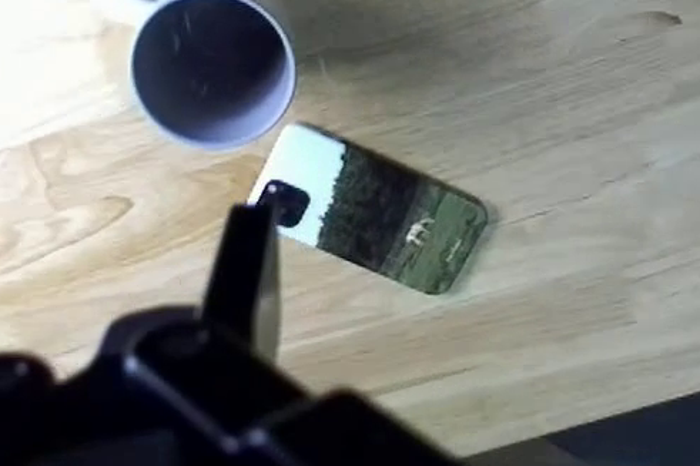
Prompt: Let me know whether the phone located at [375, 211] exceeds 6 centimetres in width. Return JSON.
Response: {"answer": true}

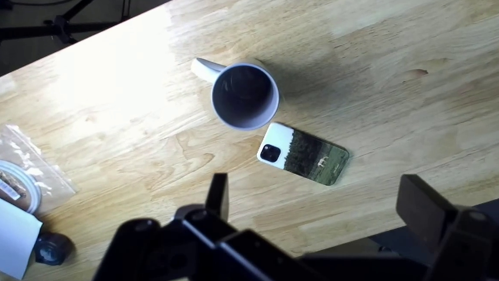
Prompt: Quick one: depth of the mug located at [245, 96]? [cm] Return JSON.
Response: {"answer_cm": 51.4}

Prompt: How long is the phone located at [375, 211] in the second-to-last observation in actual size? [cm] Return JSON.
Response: {"answer_cm": 15.0}

